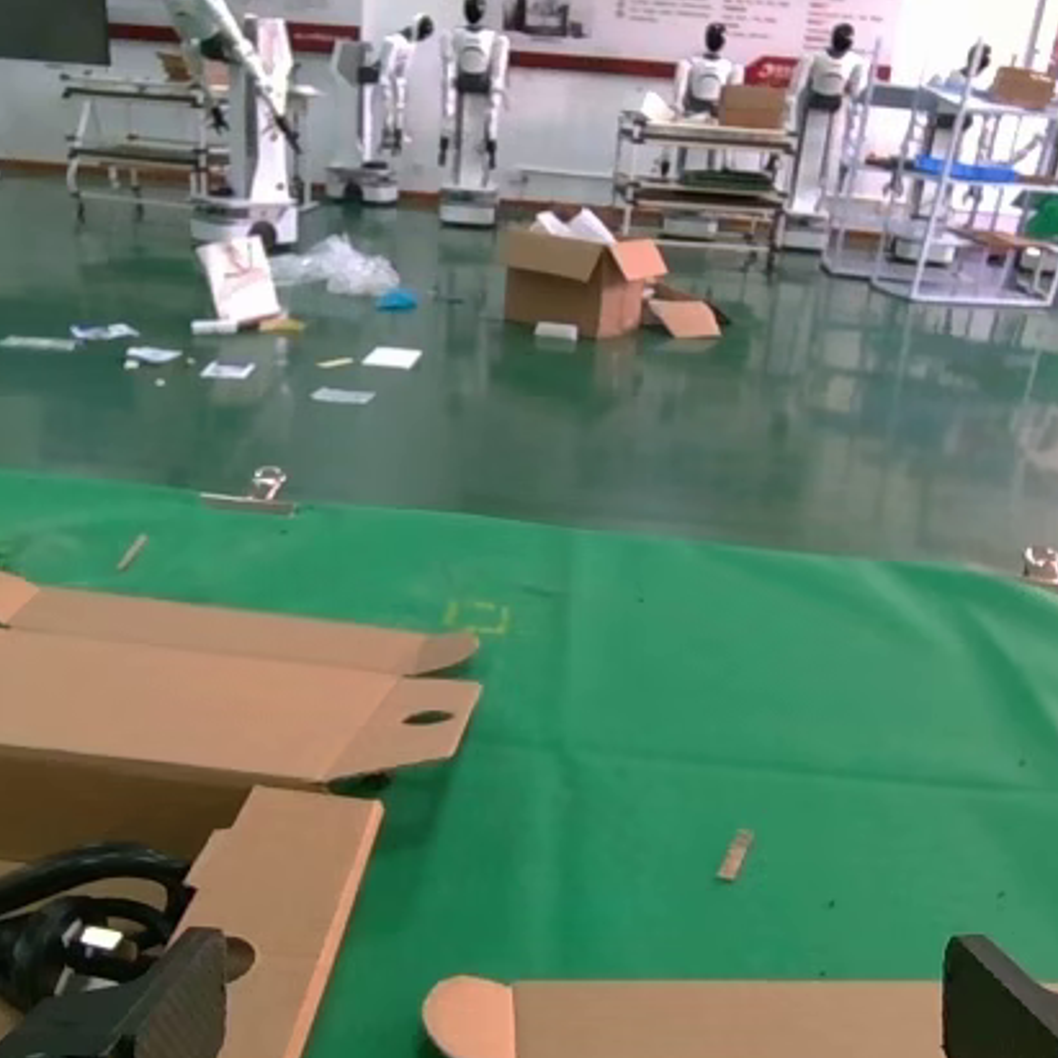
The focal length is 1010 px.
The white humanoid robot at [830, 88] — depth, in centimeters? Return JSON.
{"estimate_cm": 530.2}
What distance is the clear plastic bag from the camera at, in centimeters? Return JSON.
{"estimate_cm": 474.3}
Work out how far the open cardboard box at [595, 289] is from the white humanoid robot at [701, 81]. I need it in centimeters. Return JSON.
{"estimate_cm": 211.5}
